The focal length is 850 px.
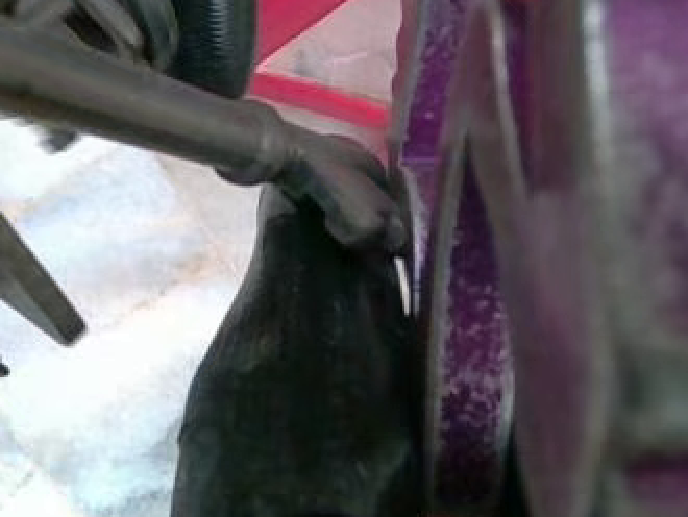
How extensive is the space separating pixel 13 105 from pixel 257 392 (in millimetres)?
35

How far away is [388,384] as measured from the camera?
6.3 cm

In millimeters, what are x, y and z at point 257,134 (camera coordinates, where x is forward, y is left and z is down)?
(71, 8, -11)

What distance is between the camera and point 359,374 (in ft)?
0.207

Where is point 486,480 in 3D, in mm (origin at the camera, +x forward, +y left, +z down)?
(61, -10, 16)

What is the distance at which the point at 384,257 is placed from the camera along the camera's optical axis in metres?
0.072

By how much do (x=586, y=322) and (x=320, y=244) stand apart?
0.080 ft

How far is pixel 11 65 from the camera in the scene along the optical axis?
7.2 centimetres

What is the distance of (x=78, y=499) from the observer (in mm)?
656

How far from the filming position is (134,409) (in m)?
0.677

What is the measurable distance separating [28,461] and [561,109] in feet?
2.178

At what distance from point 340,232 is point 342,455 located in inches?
0.80

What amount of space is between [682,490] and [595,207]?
0.020 m

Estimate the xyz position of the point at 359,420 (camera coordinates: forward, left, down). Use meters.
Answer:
(0.061, -0.001, 0.012)

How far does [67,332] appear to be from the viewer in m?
0.091

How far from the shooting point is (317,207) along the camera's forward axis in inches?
2.89

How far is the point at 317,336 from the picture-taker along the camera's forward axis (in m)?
0.064
